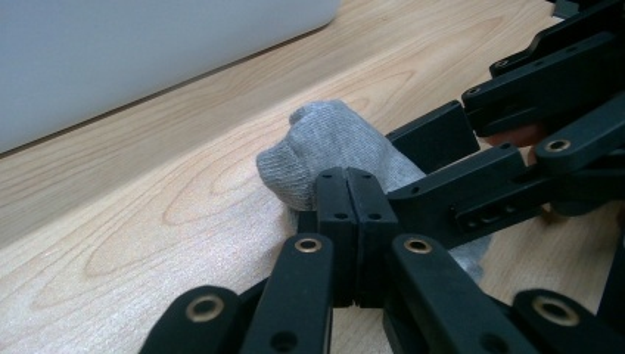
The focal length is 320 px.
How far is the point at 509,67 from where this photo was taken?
0.417 feet

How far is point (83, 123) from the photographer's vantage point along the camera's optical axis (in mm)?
151

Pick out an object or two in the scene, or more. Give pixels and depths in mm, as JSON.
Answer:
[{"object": "grey sock", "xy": [332, 143], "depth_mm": 99}]

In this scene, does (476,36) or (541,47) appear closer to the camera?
(541,47)

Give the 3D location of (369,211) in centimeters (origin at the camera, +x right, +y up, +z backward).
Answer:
(1.3, -0.8, -7.6)

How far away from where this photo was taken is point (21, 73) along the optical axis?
119 mm

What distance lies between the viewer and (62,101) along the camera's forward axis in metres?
0.135

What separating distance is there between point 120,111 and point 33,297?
0.092 m

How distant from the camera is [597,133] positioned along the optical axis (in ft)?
0.264

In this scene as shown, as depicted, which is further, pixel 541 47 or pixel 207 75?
pixel 207 75

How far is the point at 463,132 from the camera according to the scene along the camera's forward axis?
5.02 inches

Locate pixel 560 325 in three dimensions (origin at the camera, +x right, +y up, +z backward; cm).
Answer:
(3.9, -2.3, -5.0)

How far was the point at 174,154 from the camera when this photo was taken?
0.478ft

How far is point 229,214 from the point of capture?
0.423 ft

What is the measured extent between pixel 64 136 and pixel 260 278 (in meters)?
0.114

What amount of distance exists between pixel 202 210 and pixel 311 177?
0.182 feet

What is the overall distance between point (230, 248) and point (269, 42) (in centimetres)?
13.6

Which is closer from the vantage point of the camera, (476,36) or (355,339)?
(355,339)
